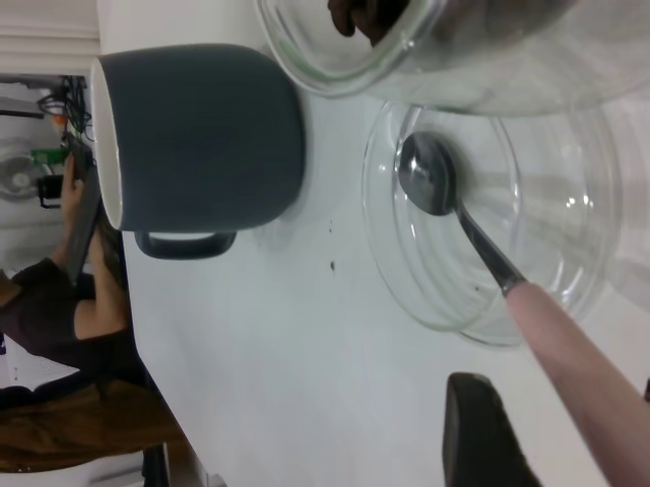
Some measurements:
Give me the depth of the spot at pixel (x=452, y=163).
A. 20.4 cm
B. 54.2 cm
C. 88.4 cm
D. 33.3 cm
A
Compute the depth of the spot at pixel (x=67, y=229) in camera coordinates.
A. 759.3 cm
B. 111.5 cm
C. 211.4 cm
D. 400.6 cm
C
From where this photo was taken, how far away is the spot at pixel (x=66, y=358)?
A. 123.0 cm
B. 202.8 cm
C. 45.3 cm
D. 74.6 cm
B
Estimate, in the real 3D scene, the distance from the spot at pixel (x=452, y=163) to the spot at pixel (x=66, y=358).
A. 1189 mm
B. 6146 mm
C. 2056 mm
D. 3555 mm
C
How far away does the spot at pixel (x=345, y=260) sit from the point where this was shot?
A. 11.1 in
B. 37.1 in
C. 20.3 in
A
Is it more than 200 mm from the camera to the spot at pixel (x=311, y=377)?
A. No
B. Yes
B
